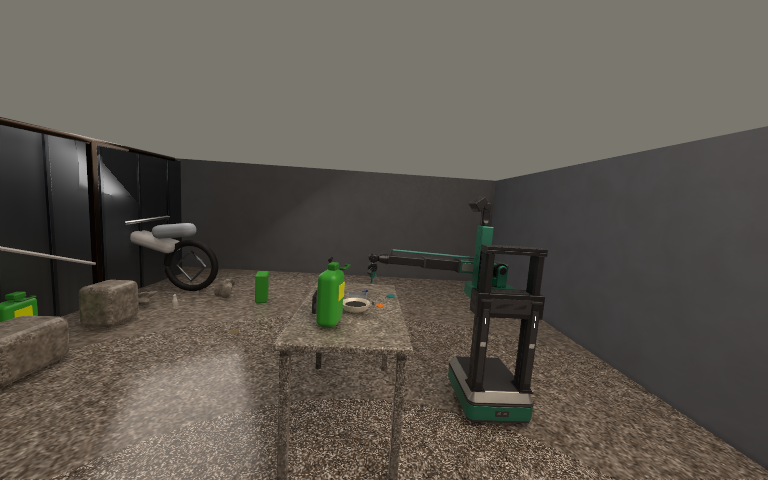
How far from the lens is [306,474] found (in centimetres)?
161.5

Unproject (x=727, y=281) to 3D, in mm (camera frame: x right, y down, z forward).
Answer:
(2488, 301, 2101)

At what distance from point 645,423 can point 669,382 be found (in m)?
0.535

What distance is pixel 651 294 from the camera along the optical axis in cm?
265.5

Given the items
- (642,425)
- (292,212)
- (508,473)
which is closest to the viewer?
(508,473)

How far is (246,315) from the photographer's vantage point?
3745 millimetres

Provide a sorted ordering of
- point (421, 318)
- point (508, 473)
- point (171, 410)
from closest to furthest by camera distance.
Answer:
point (508, 473) < point (171, 410) < point (421, 318)

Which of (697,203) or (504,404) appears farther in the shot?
(697,203)

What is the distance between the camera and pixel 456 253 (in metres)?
6.285

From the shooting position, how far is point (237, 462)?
166.1 centimetres

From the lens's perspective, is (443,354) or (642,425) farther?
(443,354)

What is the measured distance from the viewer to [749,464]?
1.879 m

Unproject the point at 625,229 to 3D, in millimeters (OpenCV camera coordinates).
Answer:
(2467, -107, 2964)

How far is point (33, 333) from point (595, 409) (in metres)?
4.503

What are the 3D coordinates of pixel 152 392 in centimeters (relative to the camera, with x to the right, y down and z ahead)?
(-175.2, 115.4, 219.6)

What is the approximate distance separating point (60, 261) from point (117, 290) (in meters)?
0.844

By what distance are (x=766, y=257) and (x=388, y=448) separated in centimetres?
275.5

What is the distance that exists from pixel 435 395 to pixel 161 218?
4.740m

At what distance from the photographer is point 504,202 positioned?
5.689 m

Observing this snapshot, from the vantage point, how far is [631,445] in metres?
1.976

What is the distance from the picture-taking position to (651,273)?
2.666 metres

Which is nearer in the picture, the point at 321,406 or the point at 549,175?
the point at 321,406

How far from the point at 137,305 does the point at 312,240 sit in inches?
122.36
